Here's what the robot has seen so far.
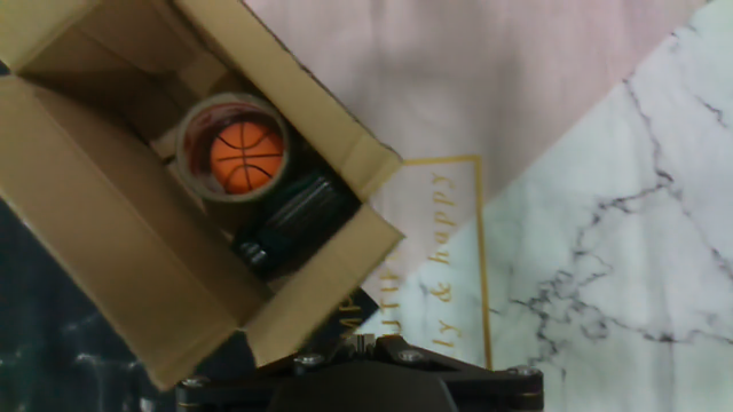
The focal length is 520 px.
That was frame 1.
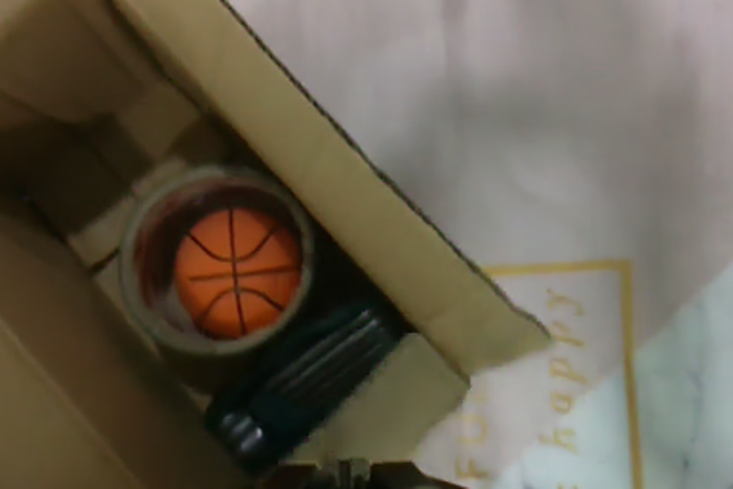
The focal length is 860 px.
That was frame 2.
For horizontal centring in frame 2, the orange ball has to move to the right.
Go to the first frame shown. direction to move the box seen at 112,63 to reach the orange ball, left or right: right
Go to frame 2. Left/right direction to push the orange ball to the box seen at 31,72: left.
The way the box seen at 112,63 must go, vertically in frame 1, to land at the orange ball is down.
